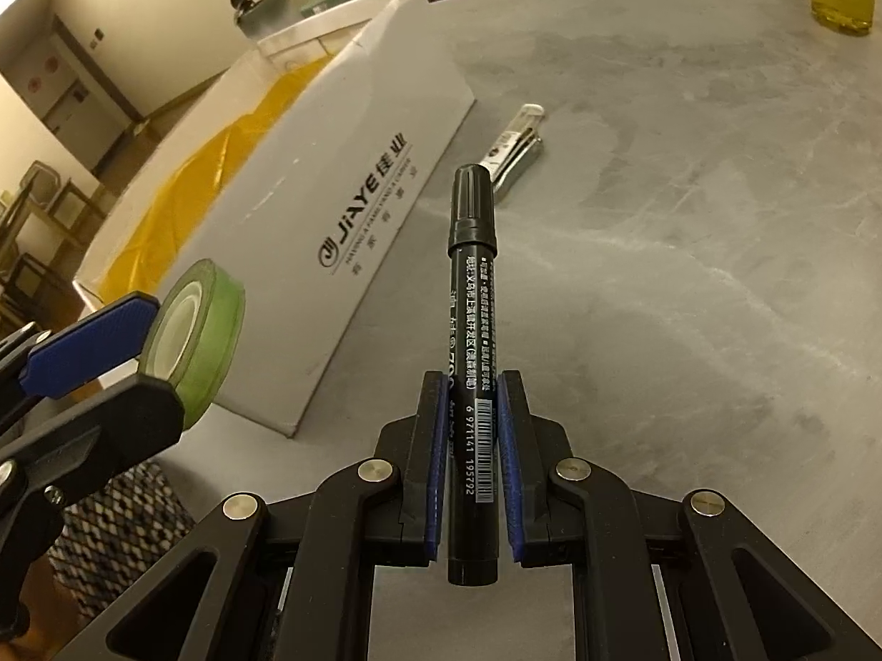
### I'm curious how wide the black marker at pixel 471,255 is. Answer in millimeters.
14 mm

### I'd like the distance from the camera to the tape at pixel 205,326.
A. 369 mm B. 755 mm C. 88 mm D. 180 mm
C

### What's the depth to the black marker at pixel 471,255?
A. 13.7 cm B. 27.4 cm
A

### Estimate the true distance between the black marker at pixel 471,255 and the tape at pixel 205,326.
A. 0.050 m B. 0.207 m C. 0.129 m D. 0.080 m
D

